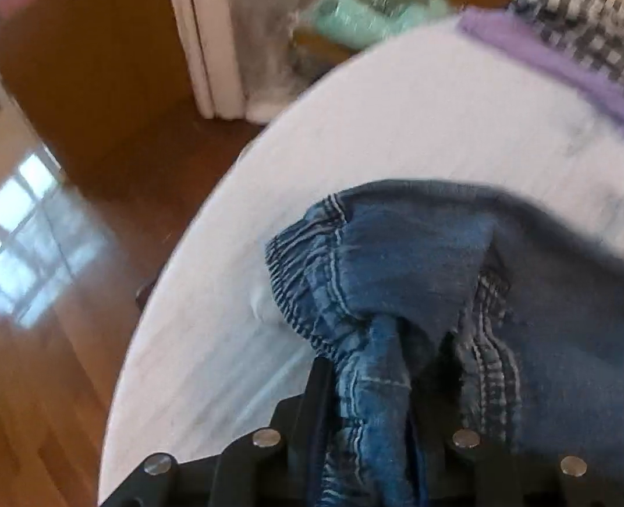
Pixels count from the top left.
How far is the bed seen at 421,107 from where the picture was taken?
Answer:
22 cm.
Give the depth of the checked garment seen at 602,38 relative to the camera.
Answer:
21 cm.
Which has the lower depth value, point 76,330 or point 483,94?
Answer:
Point 483,94.
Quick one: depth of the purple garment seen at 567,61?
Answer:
24 cm.
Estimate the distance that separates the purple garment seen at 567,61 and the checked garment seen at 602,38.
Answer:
5 cm.
